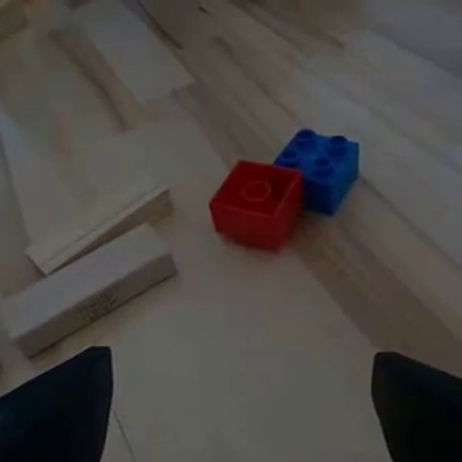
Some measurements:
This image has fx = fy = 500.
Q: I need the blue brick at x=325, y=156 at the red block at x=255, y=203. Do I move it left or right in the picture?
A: Left
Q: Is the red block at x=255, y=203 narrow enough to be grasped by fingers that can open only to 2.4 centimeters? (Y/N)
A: N
